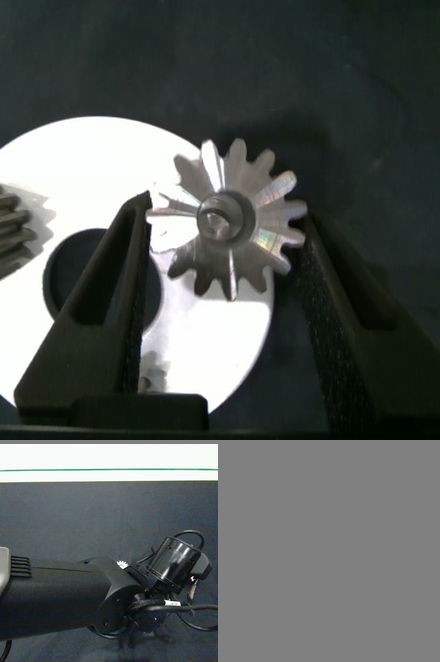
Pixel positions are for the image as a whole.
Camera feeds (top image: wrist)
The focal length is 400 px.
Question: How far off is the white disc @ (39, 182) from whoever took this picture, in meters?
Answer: About 0.150 meters

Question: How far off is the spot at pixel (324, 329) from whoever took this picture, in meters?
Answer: About 0.094 meters

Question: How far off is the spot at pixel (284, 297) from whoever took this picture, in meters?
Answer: About 0.166 meters

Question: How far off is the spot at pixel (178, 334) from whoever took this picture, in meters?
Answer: About 0.158 meters

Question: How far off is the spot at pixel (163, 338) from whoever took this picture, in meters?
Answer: About 0.158 meters

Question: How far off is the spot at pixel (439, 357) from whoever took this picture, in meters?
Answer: About 0.075 meters

